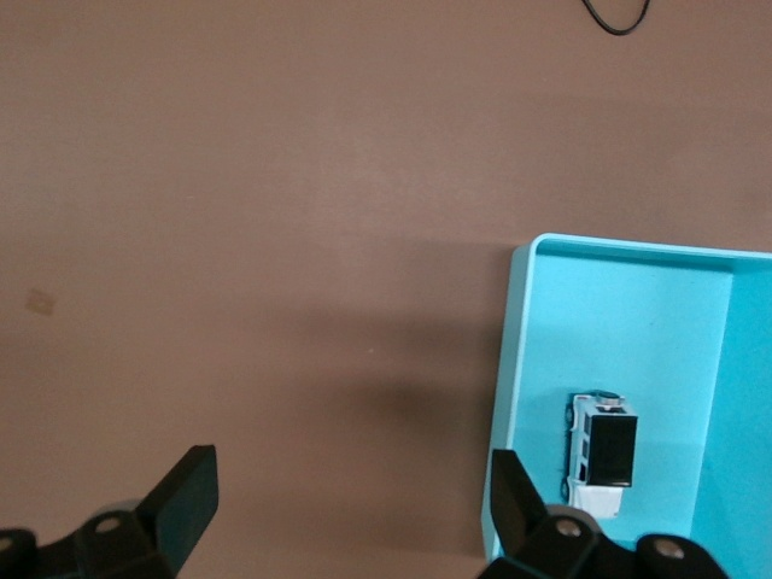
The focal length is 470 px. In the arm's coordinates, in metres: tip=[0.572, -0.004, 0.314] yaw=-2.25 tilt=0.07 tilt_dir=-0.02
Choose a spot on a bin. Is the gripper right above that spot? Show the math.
Bin: at (512, 362)
Spot straight below the gripper: (388, 329)
Gap right in the image: about 0.111 m
Gap up in the image: about -0.022 m
Image right, in the arm's axes = (cos(yaw), sin(yaw)) = (cos(-2.25), sin(-2.25)) = (-0.628, -0.778)
Image up, in the arm's axes = (-sin(yaw), cos(yaw)) = (0.778, -0.628)
Move = gap right * image right + gap up * image up = 0.111 * (-0.628, -0.778) + (-0.022) * (0.778, -0.628) = (-0.087, -0.073) m
Target = tip + move = (0.572, -0.004) + (-0.087, -0.073) = (0.485, -0.077) m
Distance to move = sqrt((-0.087)^2 + (-0.073)^2) = 0.114 m
Lined up (within 0.02 m)? 0.114 >= 0.02, so no
